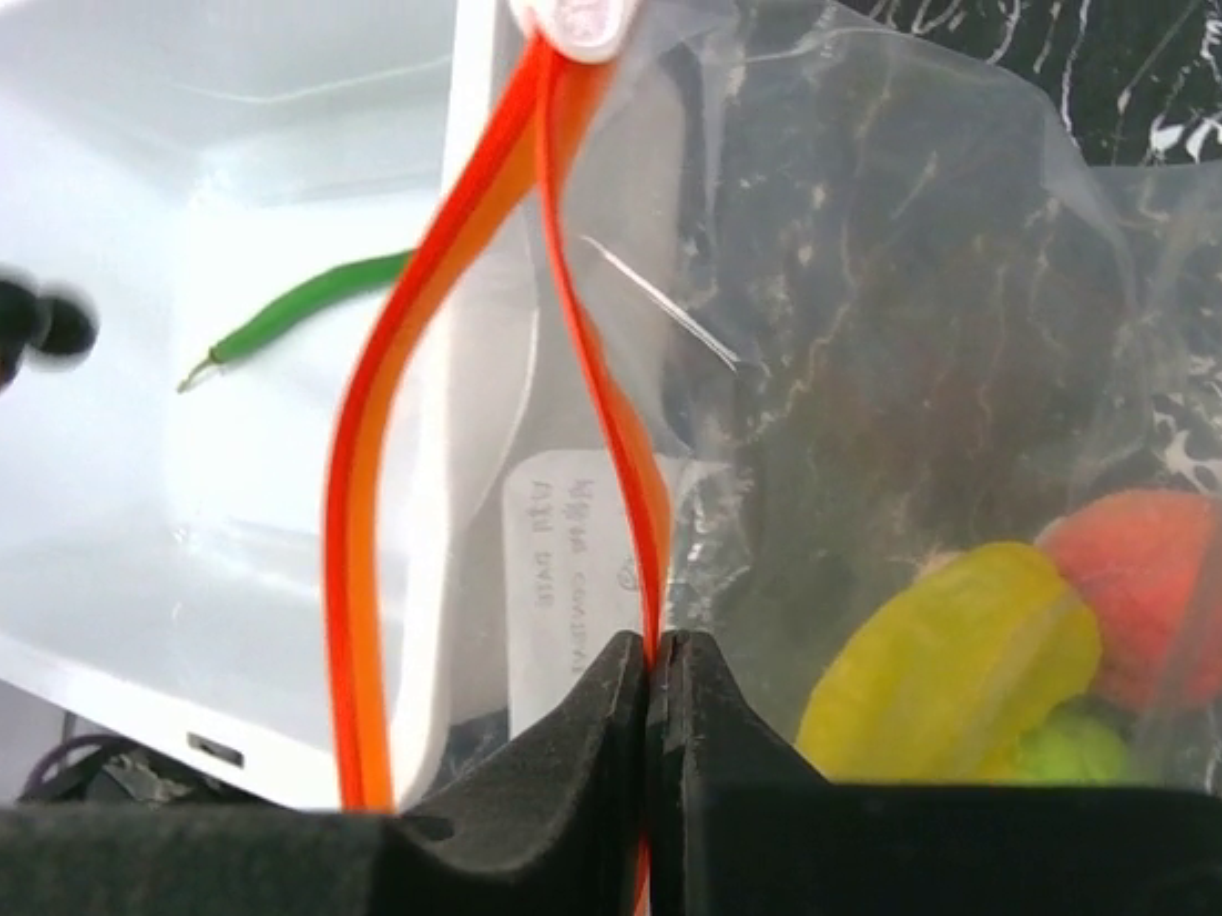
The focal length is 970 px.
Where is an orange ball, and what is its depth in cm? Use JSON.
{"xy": [1165, 557], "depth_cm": 30.9}
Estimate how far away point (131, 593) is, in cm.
52.3
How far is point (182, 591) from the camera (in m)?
0.54
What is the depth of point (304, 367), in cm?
54.0
